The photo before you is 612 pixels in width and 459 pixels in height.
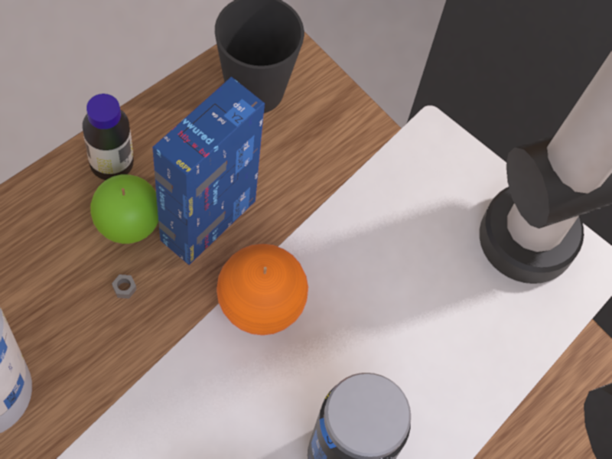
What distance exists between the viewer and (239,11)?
1.068 m

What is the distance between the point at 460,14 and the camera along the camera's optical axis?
155.0 cm

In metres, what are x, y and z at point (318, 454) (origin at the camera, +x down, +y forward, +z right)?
(0.184, 0.901, 0.010)

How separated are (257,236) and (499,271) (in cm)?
23.7

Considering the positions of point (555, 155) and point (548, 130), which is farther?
point (548, 130)

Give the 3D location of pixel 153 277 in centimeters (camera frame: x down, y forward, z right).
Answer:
(4.5, 103.5, -14.4)

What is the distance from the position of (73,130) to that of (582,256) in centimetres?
114.8

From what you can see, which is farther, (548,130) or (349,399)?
(548,130)

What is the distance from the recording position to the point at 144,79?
2034 mm

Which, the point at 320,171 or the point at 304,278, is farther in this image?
the point at 320,171

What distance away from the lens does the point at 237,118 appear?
906 mm

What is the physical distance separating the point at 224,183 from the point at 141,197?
0.088 m

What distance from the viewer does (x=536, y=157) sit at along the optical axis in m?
0.926

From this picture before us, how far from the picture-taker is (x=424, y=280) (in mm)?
1056

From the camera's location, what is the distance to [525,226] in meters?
1.014

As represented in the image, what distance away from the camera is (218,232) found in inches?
41.23

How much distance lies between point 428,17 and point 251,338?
127.8cm
